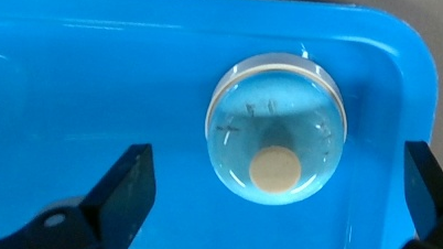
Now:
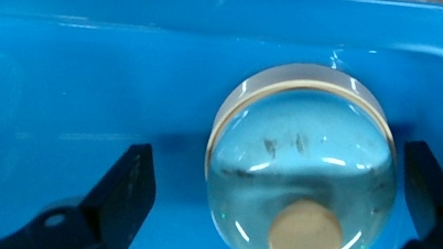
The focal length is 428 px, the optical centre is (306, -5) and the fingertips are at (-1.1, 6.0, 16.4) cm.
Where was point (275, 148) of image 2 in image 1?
[253, 109]
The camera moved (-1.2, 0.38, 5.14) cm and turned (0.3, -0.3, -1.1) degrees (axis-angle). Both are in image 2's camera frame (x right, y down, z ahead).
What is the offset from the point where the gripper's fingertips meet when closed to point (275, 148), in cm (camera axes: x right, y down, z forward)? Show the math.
Match in image 1: (253, 109)
Lens distortion: small
Without the rotation = (253, 109) rotated by (-0.3, 0.3, 1.1) degrees = (253, 110)
Disparity in y = 110 - 148 = -38 px
Pixels from centre = 110 - (-5) = 115 px
Depth = (focal length * move down - pixels from centre * move ahead) / disparity = (428 * 0.38 - 115 * 5.14) / (-38) = (162.64 - 591.1) / (-38) = -428.46 / (-38) = 11.3 cm
Right of the camera = (x - centre x) * depth / focal length = (275 - 306) * 11.3 / 428 = -0.8 cm
Down from the camera = (y - centre y) * depth / focal length = (148 - (-5)) * 11.3 / 428 = 4.0 cm
Offset = (right, down, depth) - fingertips = (-0.8, 4.0, 11.3) - (-1.1, 6.0, 16.4) = (0.3, -2.0, -5.1) cm
Between the fingers? no
